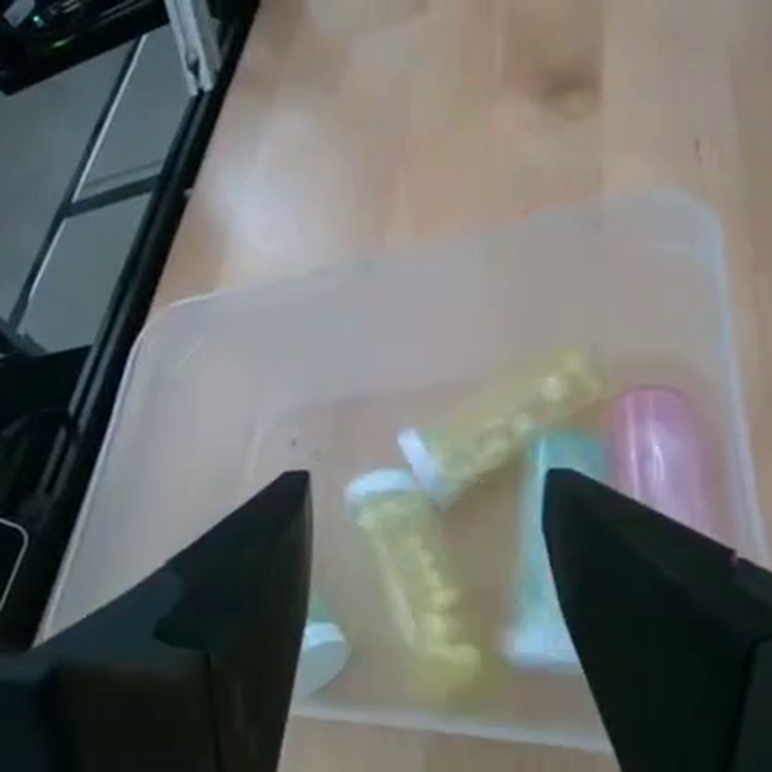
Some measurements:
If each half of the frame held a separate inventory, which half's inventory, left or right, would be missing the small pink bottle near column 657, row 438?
Left

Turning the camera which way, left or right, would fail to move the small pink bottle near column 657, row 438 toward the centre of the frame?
Left

